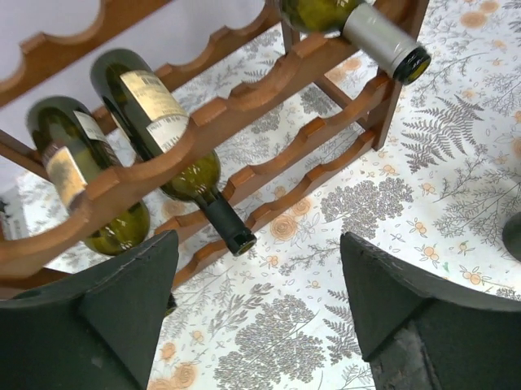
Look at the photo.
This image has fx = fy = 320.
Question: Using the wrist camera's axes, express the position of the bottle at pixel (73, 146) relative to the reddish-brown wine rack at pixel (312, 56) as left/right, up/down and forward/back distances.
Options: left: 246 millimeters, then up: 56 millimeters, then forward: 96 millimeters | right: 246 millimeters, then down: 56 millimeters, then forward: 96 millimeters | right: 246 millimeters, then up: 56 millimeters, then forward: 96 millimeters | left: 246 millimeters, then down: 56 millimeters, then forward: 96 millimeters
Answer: left: 246 millimeters, then down: 56 millimeters, then forward: 96 millimeters

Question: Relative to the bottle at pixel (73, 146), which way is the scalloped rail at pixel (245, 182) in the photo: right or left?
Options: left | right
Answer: right

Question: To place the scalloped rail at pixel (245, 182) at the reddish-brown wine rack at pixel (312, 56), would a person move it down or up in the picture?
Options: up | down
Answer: up

